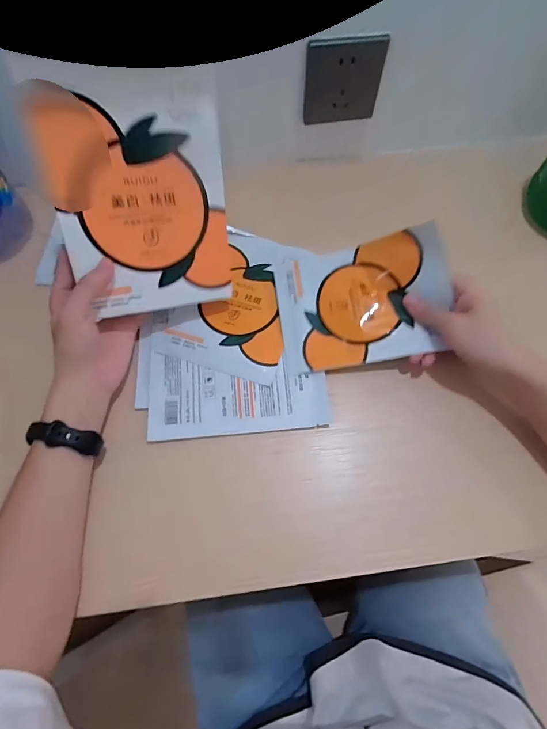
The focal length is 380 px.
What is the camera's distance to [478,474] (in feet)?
1.275

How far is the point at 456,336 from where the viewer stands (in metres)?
0.358

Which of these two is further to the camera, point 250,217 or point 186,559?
point 250,217

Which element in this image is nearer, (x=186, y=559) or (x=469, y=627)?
(x=186, y=559)

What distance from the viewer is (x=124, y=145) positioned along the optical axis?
305 mm

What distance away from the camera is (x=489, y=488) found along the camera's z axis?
38.3cm

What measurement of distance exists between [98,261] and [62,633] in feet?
0.981

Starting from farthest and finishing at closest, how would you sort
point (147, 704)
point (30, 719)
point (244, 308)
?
point (147, 704)
point (244, 308)
point (30, 719)

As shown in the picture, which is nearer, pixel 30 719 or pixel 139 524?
pixel 30 719

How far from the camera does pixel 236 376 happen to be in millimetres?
392

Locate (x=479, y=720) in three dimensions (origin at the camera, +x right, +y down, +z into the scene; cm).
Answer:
(21.4, 36.8, 39.8)

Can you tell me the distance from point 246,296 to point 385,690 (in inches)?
17.60

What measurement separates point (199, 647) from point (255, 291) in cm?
45.1

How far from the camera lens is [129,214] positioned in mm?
331

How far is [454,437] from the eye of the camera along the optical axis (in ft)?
1.315

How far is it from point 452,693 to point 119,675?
29.76 inches

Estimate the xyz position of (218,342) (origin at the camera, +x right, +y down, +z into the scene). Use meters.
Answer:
(-0.058, -0.023, 0.402)

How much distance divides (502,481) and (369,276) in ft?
0.796

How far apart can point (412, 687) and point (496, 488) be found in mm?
248

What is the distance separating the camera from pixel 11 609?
27.9 cm

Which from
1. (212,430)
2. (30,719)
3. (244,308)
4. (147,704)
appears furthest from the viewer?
(147,704)

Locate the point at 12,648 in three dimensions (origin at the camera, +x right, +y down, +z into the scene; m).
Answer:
(-0.183, 0.199, 0.269)

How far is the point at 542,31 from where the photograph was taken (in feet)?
1.676
